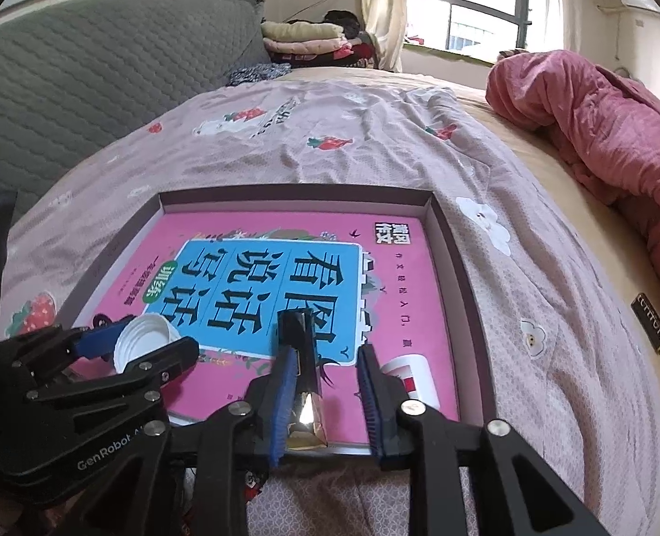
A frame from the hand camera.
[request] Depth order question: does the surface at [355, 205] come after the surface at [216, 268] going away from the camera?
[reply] Yes.
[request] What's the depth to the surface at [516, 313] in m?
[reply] About 0.186 m.
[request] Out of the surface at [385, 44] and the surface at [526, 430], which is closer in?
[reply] The surface at [526, 430].
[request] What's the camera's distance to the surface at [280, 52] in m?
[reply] About 1.408 m.
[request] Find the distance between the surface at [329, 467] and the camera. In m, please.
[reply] About 0.123 m.
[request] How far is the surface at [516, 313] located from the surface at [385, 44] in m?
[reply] About 2.482 m.
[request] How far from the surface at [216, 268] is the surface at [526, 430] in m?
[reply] About 0.252 m.
